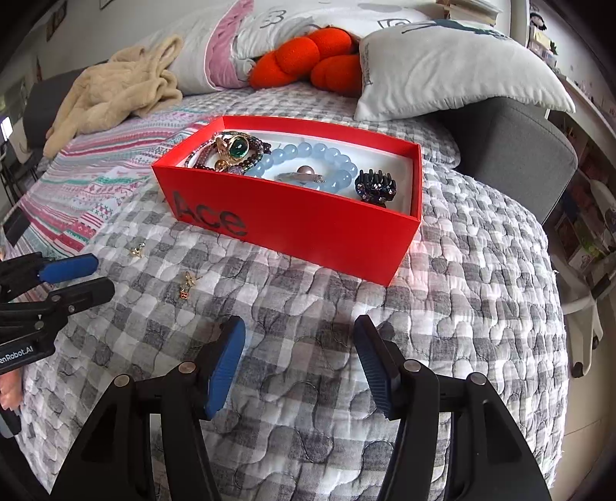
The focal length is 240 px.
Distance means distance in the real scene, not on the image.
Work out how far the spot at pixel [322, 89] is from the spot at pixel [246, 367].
roughly 0.673 metres
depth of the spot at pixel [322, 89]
roughly 0.525 metres
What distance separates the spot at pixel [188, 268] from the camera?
roughly 0.152 metres
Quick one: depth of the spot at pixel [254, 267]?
roughly 0.153 metres
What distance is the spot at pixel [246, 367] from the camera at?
roughly 0.112 metres
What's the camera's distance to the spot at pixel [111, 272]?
roughly 0.146 metres
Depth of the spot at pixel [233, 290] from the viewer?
roughly 0.141 metres
